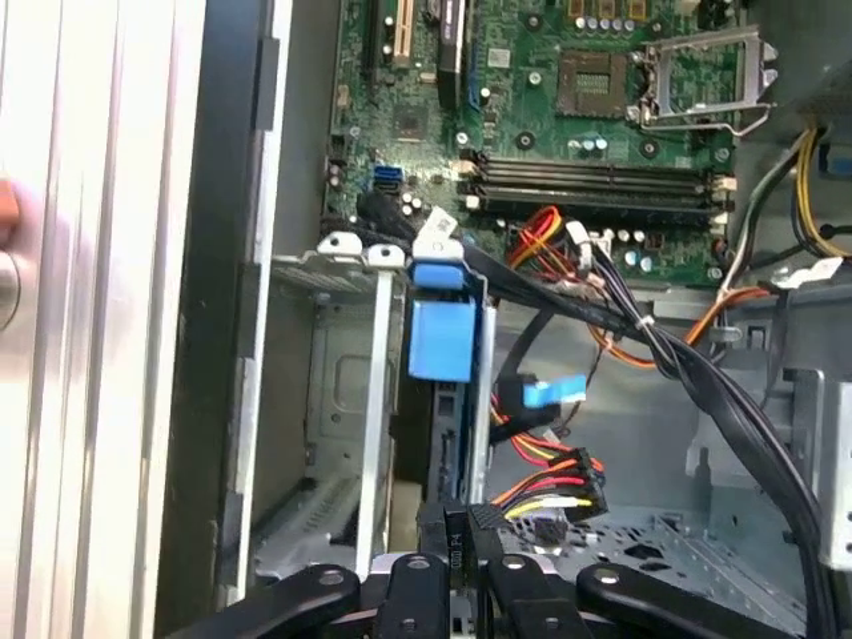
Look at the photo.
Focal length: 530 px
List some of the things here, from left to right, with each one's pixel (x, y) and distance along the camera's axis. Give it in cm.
black cable bundle: [377, 209]; 27.3 cm
blue plastic latch: [433, 276]; 17.9 cm
blue plastic latch: [442, 333]; 18.2 cm
black cable bundle: [506, 284]; 25.8 cm
green motherboard: [543, 80]; 32.4 cm
metal CPU socket bracket: [656, 109]; 31.4 cm
orange cable: [700, 325]; 29.8 cm
black cable bundle: [742, 422]; 21.1 cm

